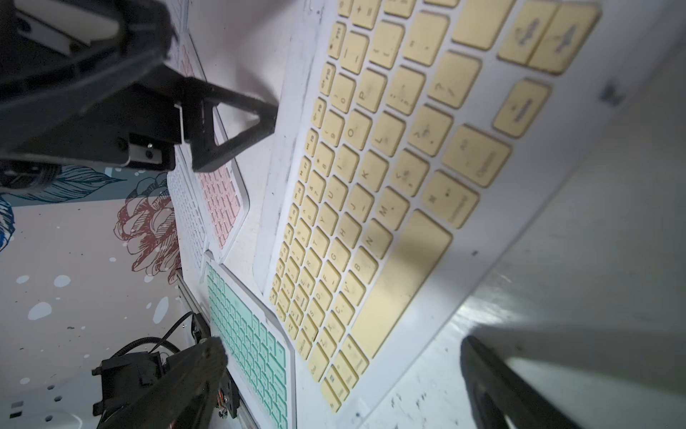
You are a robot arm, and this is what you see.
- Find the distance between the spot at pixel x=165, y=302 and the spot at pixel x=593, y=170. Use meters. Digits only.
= 0.811
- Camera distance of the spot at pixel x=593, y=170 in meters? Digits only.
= 0.065
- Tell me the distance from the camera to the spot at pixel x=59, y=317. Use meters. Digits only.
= 0.505
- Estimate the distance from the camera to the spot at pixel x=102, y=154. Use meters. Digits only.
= 0.118
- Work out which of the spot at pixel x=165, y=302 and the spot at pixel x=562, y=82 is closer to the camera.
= spot at pixel x=562, y=82
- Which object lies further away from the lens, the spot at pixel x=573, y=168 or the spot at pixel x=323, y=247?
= spot at pixel x=323, y=247
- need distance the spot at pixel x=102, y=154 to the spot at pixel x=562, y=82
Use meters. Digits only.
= 0.186
